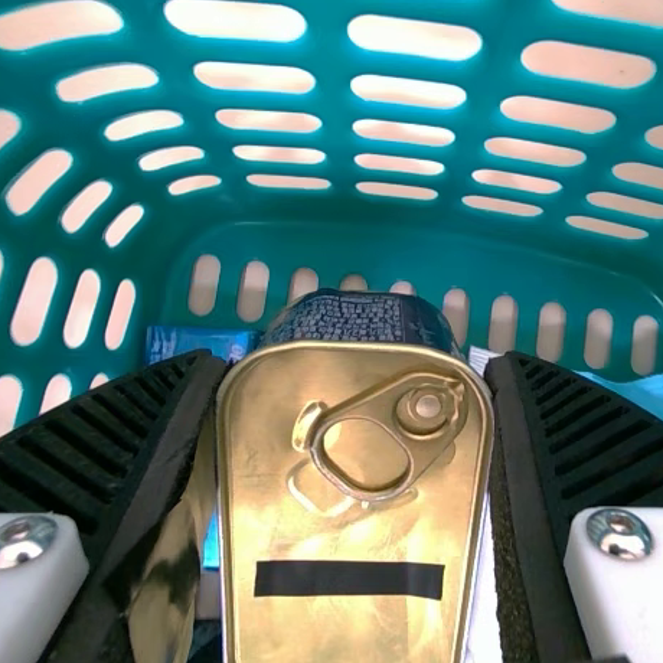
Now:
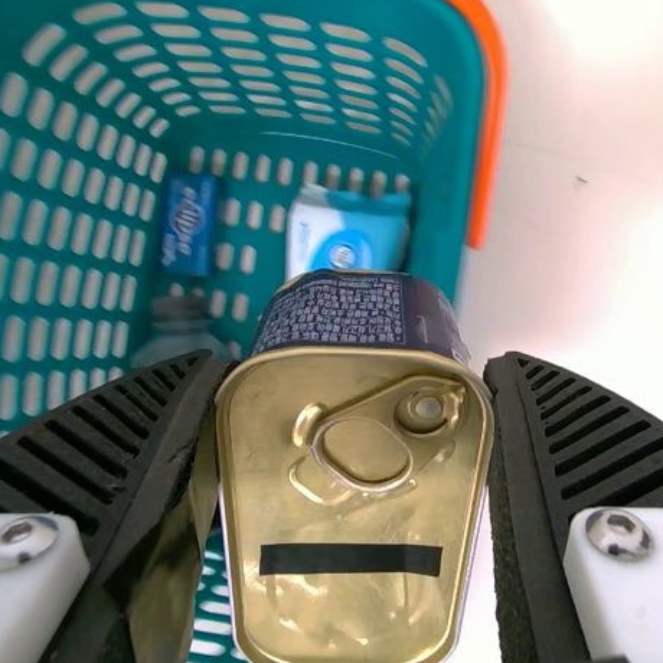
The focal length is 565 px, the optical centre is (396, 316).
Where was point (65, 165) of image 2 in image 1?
out of view
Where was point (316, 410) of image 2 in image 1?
moved
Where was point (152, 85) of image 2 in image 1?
[109, 127]
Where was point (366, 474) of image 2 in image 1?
moved
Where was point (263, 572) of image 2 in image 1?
moved
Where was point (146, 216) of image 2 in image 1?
hidden
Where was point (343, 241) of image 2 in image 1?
hidden
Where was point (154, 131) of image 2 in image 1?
[112, 235]
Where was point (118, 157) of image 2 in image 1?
[11, 324]
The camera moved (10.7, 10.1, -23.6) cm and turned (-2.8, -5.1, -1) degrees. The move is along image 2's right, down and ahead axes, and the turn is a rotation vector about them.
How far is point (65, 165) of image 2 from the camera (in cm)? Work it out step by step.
Match in image 1: out of view, so can't triangulate
Depth ~ 33.6 cm
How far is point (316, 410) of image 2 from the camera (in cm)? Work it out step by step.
Match in image 1: it moved, so can't triangulate
Depth ~ 10.9 cm
